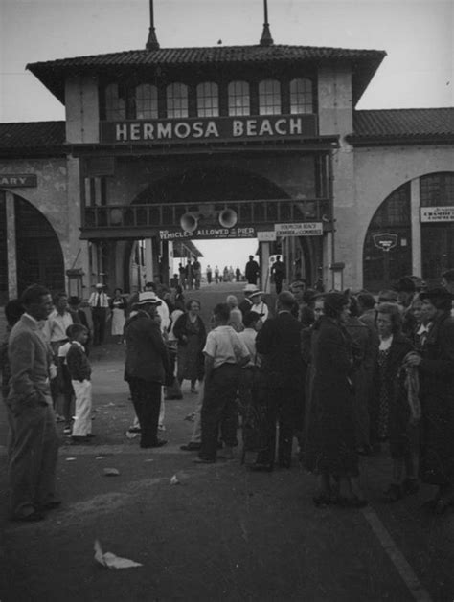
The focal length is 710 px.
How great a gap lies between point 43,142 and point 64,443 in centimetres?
1887

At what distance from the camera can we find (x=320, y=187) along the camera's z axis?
2594 cm

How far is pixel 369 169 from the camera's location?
25.4m

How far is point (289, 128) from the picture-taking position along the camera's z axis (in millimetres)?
24141

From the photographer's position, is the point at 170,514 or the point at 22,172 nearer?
the point at 170,514

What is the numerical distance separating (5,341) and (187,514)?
239 cm

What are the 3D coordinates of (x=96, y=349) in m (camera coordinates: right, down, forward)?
(-3.64, 1.36, 19.81)

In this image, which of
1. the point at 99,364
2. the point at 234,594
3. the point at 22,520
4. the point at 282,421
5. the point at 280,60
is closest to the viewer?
the point at 234,594

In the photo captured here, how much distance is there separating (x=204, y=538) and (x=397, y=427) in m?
2.03

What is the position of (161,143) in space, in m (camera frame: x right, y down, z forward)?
(-2.20, -5.30, 23.89)

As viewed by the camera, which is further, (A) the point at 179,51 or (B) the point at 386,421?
(A) the point at 179,51

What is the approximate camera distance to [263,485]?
6781 millimetres

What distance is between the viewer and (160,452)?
834 cm

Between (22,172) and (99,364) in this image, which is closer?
(99,364)

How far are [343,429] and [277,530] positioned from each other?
1.07 metres

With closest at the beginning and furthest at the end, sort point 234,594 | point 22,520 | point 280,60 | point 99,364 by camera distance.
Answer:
point 234,594, point 22,520, point 99,364, point 280,60

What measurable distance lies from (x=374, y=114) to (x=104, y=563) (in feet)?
80.6

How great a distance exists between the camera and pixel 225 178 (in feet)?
88.4

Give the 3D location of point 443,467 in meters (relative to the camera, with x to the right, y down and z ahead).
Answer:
(1.74, 1.34, 5.72)

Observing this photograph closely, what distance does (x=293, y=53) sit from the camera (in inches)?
1001

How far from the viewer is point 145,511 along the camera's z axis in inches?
238

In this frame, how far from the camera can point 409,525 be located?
552cm

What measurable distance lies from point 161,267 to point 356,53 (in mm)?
10501
